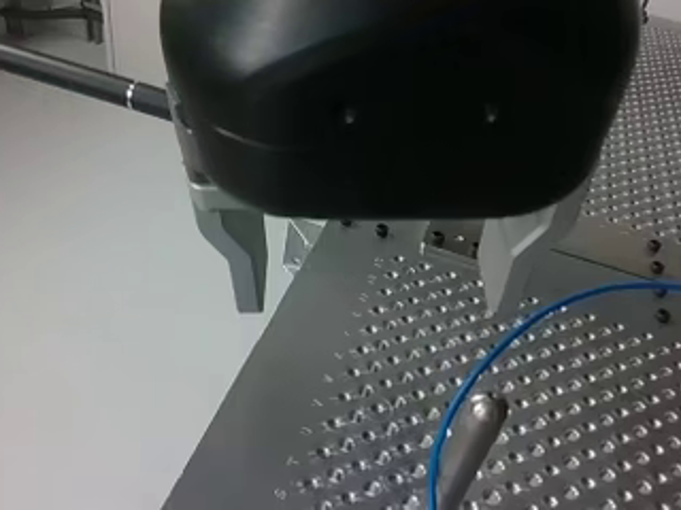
- Please compare the upright post @ (x=473, y=423) and the spot at (x=675, y=143) and say which is nearer to the camera.
= upright post @ (x=473, y=423)
- What's the camera's distance to the spot at (x=271, y=474)? [centimeters]
= 32.6
- Which is farther from the spot the photo was taken from, the spot at (x=582, y=432) or the spot at (x=43, y=262)?
= spot at (x=43, y=262)
- Tell me the distance from the viewpoint to the spot at (x=130, y=313). [centimeters]
= 124.3
- Between the upright post @ (x=473, y=423) and the spot at (x=43, y=262), how far is it? [centimeters]
= 131.6
- At what distance from the camera does the spot at (x=330, y=392) appear? [centimeters]
= 37.3
- how far away is the spot at (x=467, y=251) from the camera in this shot
[centimeters]
= 48.9
